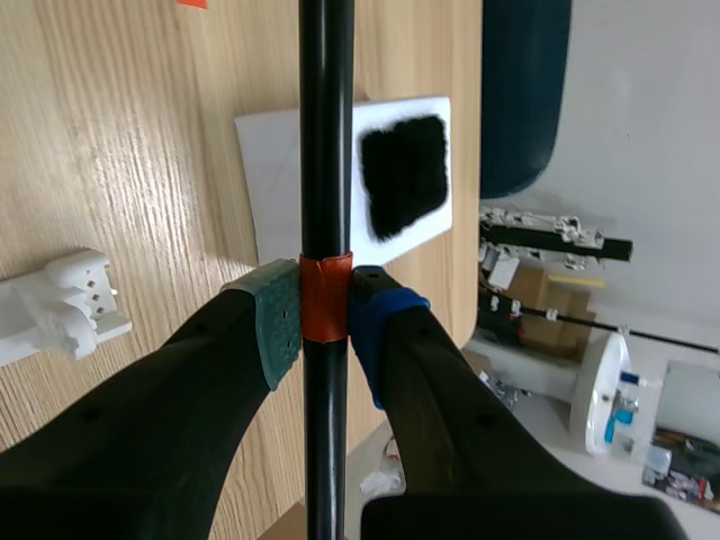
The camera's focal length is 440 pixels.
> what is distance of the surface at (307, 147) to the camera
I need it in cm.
Estimated at 10.5 cm.
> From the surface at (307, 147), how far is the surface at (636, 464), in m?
My estimate is 2.594 m.
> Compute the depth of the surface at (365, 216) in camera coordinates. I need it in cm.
Estimated at 29.4 cm.
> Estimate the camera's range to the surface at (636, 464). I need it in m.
Somewhere near 2.109 m.
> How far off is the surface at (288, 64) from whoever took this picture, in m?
About 0.323 m.
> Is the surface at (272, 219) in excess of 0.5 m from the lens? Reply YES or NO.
NO
